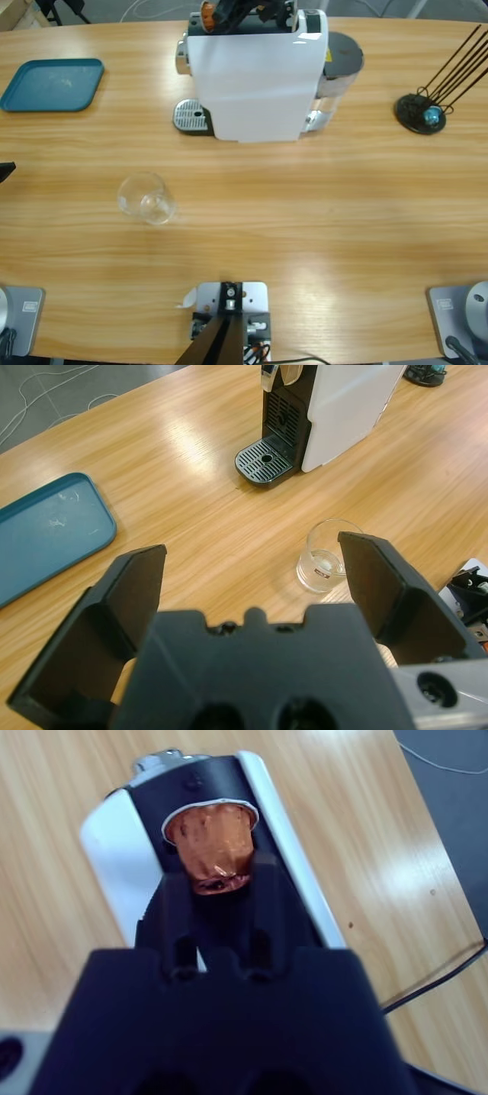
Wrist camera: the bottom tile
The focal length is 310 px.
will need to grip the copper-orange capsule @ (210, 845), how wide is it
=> 28 millimeters
